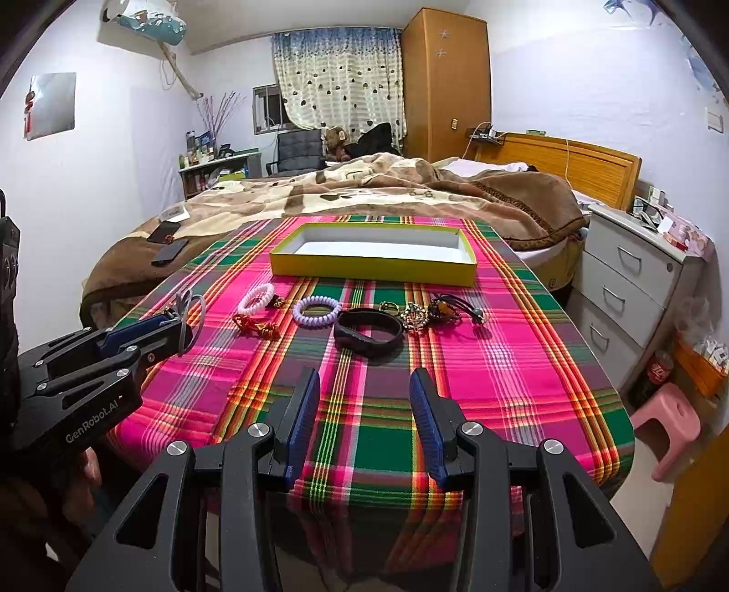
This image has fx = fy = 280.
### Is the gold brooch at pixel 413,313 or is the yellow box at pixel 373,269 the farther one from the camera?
The yellow box.

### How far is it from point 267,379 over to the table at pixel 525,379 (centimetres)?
22.7 centimetres.

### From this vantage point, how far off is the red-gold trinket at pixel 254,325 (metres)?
0.277 metres.

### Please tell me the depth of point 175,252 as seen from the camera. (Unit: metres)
0.664 metres.

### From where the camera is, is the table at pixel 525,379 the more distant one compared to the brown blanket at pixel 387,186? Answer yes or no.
No.

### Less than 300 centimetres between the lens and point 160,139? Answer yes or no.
Yes.

